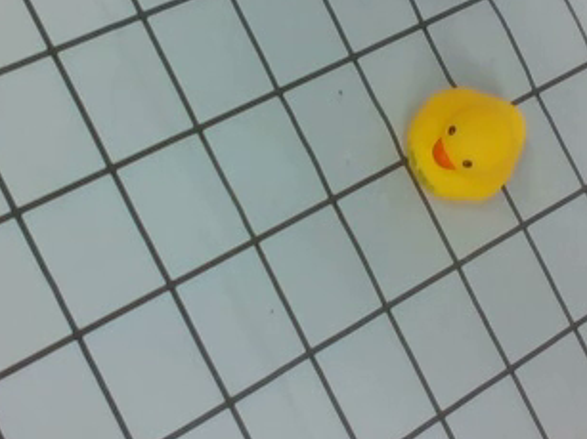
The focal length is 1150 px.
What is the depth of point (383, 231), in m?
0.469
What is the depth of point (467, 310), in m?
0.479
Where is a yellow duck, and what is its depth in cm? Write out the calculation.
Pixel: (469, 134)
Edges: (445, 198), (481, 93)
Size in the image = √((481 − 445)² + (198 − 93)²) = 111 px
Physical size ≈ 4.4 cm
Distance = focal length × physical size / size in the image = 1150 × 4.4 / 111 = 45.6 cm
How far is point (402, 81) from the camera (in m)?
0.487
